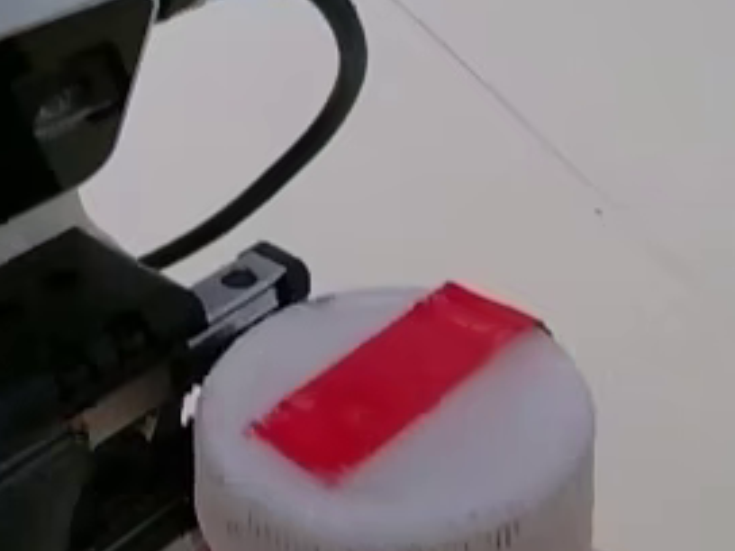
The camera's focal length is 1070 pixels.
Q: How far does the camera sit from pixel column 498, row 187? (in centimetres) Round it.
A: Maybe 49 centimetres.
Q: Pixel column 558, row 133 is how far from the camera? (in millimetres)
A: Maybe 529 millimetres.
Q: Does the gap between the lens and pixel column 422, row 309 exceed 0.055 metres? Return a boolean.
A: true
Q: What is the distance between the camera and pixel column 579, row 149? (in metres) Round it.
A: I'd say 0.51 metres.
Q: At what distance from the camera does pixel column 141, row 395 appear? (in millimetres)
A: It's roughly 149 millimetres from the lens.
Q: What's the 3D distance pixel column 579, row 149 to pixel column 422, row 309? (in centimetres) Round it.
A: That's roughly 41 centimetres.
